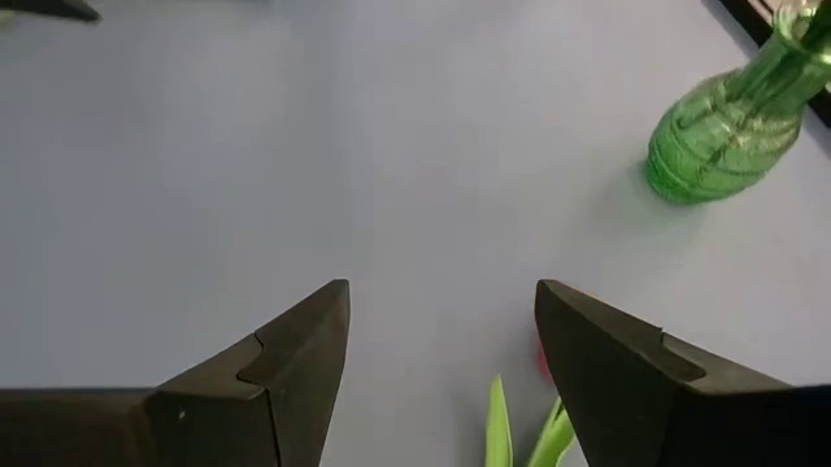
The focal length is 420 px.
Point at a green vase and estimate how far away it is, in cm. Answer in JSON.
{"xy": [721, 130], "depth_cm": 24.8}
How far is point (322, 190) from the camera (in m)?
0.322
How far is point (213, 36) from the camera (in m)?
0.394
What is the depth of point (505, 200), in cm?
31.6
